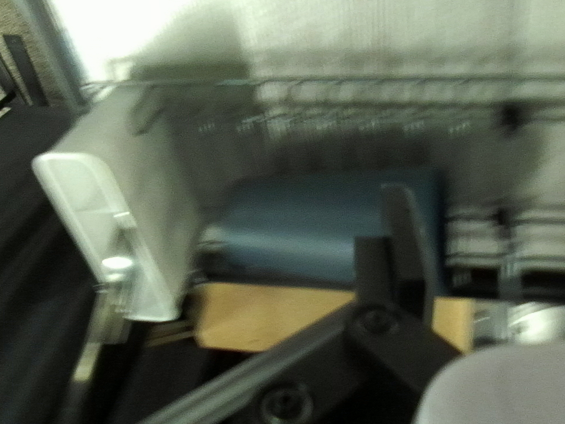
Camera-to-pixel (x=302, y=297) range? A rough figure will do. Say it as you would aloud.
fifty-five centimetres
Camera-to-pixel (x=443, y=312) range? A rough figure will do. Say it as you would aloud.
fifty centimetres
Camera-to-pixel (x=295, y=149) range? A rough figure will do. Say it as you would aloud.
forty-four centimetres
